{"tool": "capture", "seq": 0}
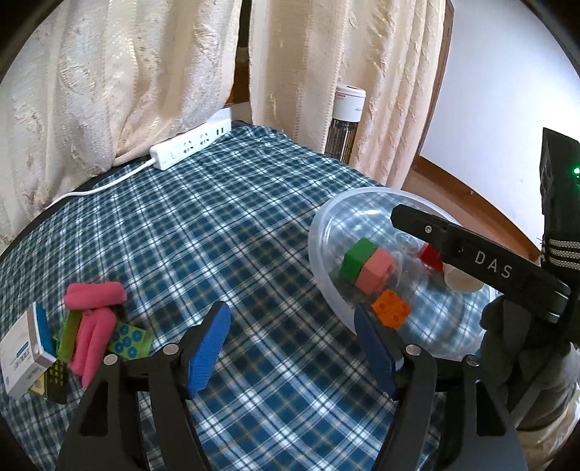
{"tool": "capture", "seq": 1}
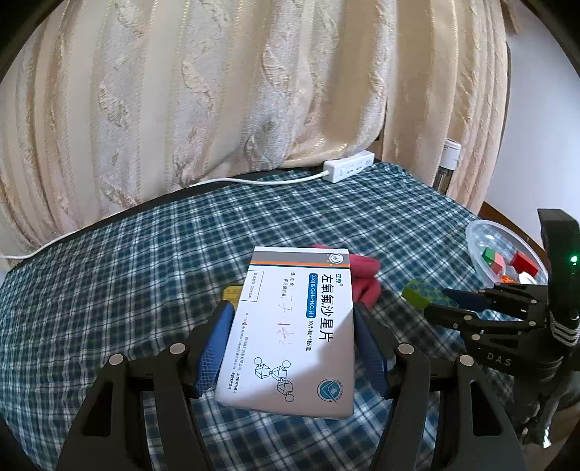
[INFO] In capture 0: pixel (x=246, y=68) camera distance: 412 millimeters
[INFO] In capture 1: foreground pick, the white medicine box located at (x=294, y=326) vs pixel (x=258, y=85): The white medicine box located at (x=294, y=326)
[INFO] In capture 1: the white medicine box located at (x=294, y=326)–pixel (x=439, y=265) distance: 273 millimeters
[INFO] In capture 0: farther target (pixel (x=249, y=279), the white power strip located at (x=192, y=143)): The white power strip located at (x=192, y=143)
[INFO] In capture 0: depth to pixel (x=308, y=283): 207 millimeters
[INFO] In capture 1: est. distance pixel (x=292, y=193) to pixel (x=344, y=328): 349 millimeters
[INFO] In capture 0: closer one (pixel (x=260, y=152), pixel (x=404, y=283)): Pixel (x=404, y=283)
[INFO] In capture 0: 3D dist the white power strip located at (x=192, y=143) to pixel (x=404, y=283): 411 millimeters
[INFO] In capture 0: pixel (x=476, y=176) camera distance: 1707 millimeters
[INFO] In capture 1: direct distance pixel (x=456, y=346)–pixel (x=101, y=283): 467 millimeters
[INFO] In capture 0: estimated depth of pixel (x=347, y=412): 130 millimeters
